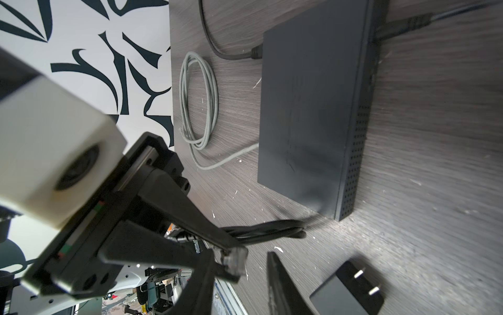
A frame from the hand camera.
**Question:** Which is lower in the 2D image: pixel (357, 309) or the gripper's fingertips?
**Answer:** pixel (357, 309)

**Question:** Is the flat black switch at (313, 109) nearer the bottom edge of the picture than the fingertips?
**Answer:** no

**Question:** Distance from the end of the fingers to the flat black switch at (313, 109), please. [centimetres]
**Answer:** 12.4cm

